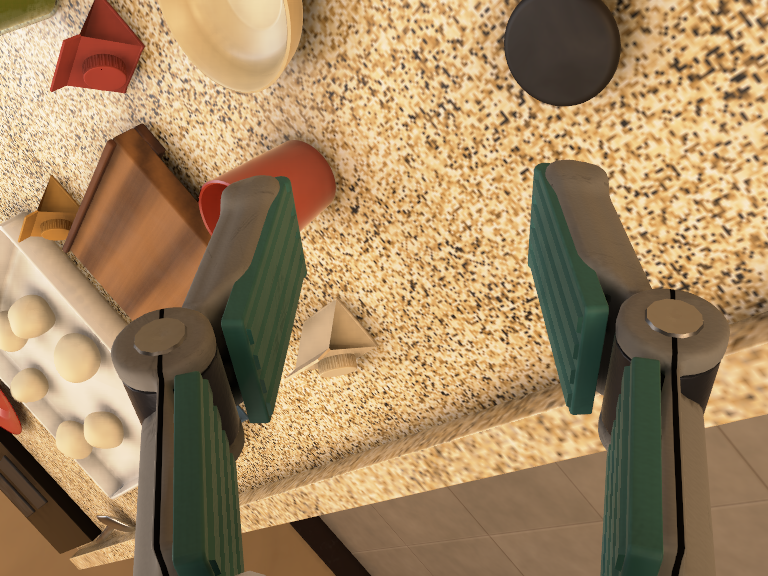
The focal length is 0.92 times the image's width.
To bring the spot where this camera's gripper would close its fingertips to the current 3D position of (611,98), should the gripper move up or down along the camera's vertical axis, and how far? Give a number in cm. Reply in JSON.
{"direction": "up", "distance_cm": 8.7}

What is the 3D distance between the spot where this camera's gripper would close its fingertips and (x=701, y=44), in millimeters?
240

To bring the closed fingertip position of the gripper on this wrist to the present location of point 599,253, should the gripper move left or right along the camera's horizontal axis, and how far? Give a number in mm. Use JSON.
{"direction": "right", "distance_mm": 28}

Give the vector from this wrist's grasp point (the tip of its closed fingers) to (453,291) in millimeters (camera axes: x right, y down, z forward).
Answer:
(42, 8, 350)

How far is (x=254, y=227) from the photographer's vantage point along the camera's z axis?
0.411 ft

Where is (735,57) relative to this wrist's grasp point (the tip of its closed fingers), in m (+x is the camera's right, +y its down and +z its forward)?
(0.146, -0.093, 0.168)

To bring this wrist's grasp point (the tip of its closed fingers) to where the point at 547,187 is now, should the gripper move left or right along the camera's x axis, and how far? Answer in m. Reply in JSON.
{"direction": "right", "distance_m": 0.024}

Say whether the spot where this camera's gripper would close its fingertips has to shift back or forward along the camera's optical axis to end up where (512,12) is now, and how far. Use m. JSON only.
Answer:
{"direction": "forward", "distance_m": 0.193}

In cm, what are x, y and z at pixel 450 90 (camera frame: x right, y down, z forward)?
(3.7, -11.1, 39.7)

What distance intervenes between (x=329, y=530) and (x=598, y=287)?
327.0 cm

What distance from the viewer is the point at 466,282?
0.474 m

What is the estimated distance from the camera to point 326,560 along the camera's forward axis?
3120mm

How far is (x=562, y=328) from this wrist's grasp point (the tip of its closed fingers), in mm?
32

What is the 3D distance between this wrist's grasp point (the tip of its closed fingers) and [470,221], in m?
0.312

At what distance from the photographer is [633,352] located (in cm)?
9.8

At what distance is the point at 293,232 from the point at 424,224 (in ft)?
1.083

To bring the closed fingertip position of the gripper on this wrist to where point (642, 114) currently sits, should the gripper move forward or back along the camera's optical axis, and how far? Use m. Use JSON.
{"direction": "forward", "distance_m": 0.205}

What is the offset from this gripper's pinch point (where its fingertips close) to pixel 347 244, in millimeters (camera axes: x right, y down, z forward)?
(-33, -26, 387)

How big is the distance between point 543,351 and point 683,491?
0.396 metres

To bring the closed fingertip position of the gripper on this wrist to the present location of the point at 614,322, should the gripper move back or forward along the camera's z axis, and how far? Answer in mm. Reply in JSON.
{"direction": "back", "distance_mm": 25}
